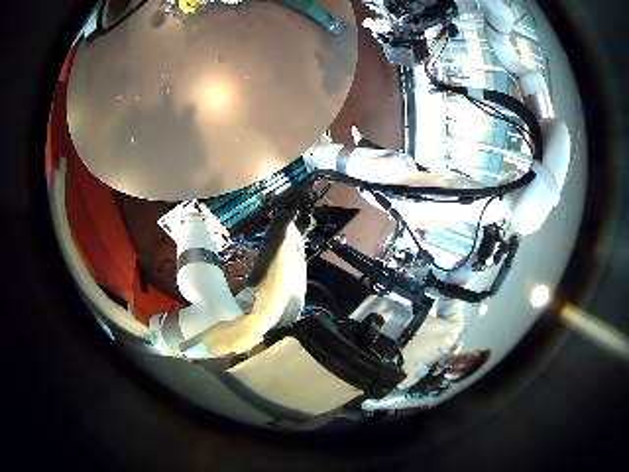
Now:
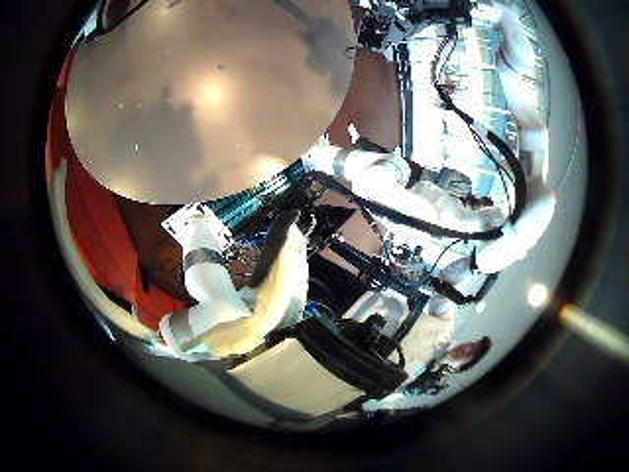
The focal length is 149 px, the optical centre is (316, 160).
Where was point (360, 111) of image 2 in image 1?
[361, 113]
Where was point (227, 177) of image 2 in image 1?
[226, 175]
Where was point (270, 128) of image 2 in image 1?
[271, 125]
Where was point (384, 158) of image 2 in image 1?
[389, 152]
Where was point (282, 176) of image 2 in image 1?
[282, 174]
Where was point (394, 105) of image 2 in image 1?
[395, 107]
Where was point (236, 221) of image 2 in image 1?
[234, 221]
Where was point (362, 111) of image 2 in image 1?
[363, 113]
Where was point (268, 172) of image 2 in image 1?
[268, 169]
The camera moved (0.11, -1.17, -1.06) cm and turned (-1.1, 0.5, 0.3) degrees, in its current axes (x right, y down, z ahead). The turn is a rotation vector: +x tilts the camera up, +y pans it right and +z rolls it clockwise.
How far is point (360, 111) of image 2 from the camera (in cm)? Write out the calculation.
Match in image 1: (361, 113)
Lens distortion: small
Corrected for the turn = (361, 113) rotated by (1.1, -0.5, -0.3) degrees = (360, 110)
Parallax in y = 110 - 111 = -1 px, too small to triangulate
Depth ≈ 179.9 cm
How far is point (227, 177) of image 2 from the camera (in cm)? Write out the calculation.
Match in image 1: (226, 175)
Lens distortion: too large to triangulate
Depth ≈ 29.0 cm
